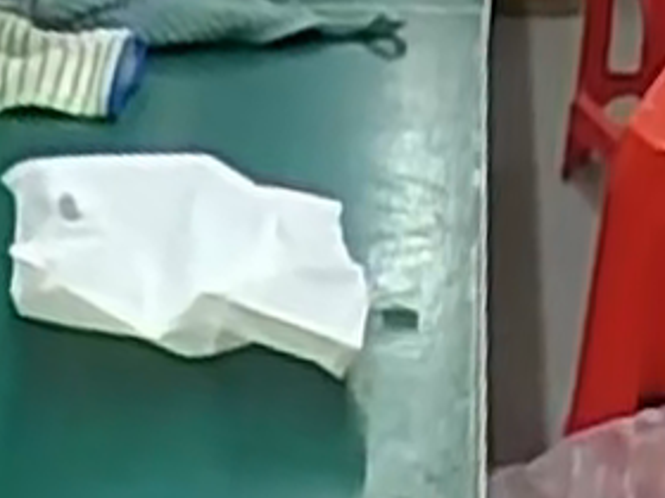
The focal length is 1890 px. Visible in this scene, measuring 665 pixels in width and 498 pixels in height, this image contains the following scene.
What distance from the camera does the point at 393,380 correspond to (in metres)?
0.772

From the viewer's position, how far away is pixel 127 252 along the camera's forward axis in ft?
2.548

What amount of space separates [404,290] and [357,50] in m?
0.319

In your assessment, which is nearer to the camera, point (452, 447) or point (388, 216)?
point (452, 447)

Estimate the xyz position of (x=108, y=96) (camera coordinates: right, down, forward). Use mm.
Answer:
(-125, -85, 1052)

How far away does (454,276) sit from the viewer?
883 millimetres

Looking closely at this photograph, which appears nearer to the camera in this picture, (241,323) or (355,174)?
(241,323)

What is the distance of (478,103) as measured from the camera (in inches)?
41.95

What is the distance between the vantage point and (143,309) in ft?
2.473

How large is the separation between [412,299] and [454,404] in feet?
0.298

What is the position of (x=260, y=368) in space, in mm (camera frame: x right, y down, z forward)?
(-29, 48, 755)

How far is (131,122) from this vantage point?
3.378ft

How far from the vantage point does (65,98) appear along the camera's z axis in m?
1.044

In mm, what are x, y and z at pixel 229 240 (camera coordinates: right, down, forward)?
(-42, -3, 764)

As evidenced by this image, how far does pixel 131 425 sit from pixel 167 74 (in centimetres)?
37.0

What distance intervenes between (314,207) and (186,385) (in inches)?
6.23

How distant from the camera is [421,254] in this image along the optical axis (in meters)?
0.896

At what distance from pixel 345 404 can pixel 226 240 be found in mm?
82

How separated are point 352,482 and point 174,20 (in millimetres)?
452

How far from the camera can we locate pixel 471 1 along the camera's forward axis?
1209mm

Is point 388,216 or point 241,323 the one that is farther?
point 388,216
